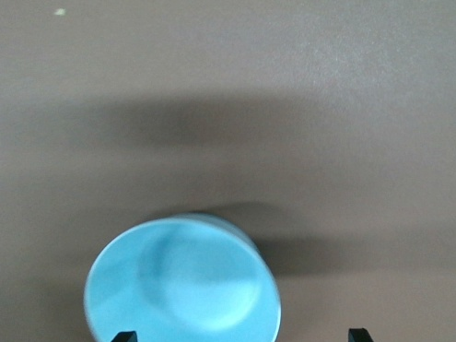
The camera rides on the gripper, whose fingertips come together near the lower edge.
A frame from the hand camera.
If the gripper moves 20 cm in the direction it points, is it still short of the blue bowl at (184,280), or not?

no

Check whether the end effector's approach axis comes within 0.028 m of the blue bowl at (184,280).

no

